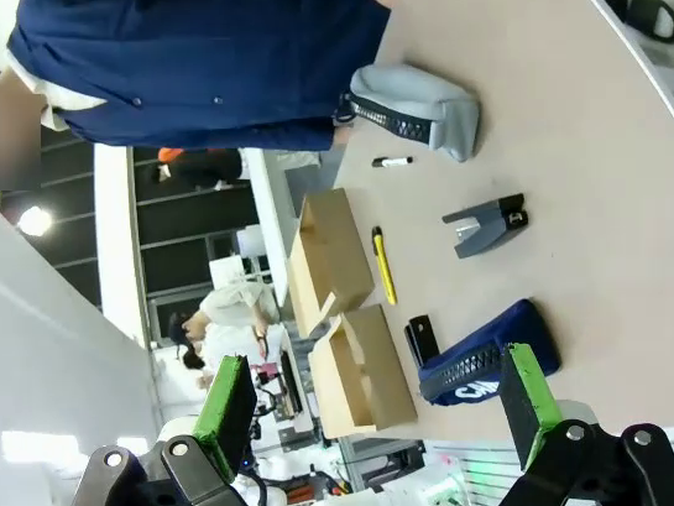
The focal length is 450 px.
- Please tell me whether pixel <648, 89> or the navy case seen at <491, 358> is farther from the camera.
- the navy case seen at <491, 358>
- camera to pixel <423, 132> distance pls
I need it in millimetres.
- 455 mm
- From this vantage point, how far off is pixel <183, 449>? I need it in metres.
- 0.092 m
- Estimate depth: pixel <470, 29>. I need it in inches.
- 16.9 in
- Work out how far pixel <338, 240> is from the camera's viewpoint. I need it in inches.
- 36.8 in
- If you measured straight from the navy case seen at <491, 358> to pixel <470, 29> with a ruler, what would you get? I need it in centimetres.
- 34.2 cm
